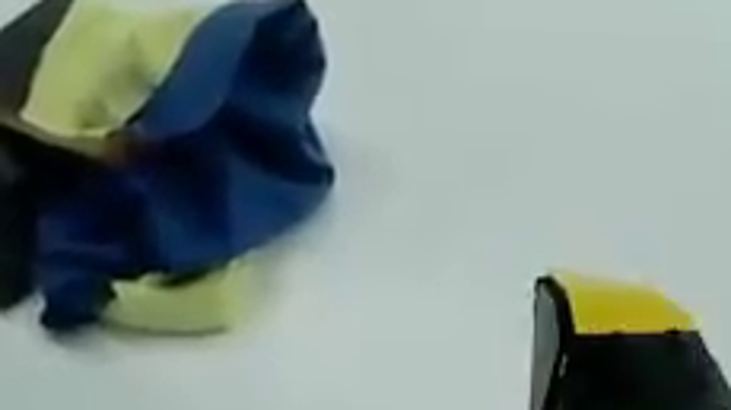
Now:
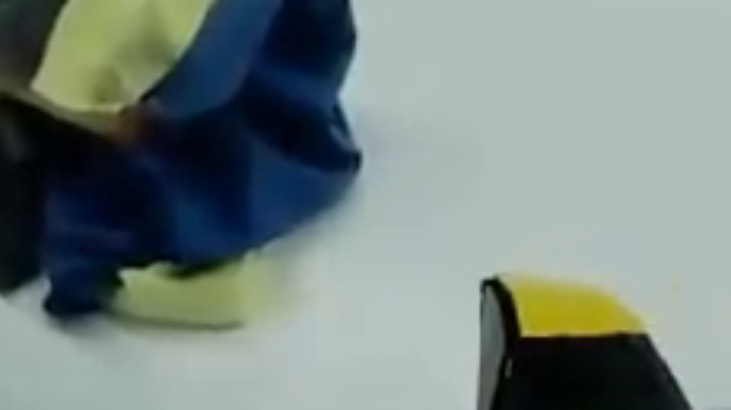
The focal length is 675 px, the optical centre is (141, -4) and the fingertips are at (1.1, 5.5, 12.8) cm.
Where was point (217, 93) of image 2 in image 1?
[196, 116]
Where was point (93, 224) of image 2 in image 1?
[85, 240]
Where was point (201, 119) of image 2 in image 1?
[181, 139]
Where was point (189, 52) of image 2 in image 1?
[168, 79]
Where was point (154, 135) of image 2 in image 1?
[138, 156]
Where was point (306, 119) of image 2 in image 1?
[280, 136]
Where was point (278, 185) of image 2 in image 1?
[256, 199]
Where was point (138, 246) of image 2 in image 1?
[128, 259]
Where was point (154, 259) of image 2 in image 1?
[144, 270]
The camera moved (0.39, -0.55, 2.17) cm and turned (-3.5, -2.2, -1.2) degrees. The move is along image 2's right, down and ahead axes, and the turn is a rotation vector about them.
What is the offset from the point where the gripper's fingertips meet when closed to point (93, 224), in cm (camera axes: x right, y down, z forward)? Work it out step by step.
Match in image 1: (85, 240)
Lens distortion: too large to triangulate
Depth by eye ≈ 28.5 cm
Right of the camera ≈ -2.1 cm
Down from the camera ≈ 10.0 cm
From the fingertips = (right, down, depth) - fingertips = (-2.1, 10.0, 28.5) - (1.1, 5.5, 12.8) = (-3.2, 4.5, 15.7) cm
Would the fingertips close on that exact spot? no
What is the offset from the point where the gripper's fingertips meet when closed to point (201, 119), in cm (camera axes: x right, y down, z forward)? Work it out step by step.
Match in image 1: (181, 139)
Lens distortion: small
Corrected for the turn = (181, 139) rotated by (3.5, 2.2, 1.2) degrees = (204, 98)
Disparity in y = 98 - 119 = -21 px
Pixels from centre = 98 - (-4) = 102 px
Depth = (focal length * move down - pixels from centre * move ahead) / disparity = (675 * (-0.55) - 102 * 2.17) / (-21) = (-371.25 - 221.34) / (-21) = -592.59 / (-21) = 28.2 cm
Right of the camera = (x - centre x) * depth / focal length = (201 - 141) * 28.2 / 675 = 2.5 cm
Down from the camera = (y - centre y) * depth / focal length = (119 - (-4)) * 28.2 / 675 = 5.1 cm
From the fingertips = (right, down, depth) - fingertips = (2.5, 5.1, 28.2) - (1.1, 5.5, 12.8) = (1.4, -0.4, 15.4) cm
Would the fingertips close on that exact spot? no
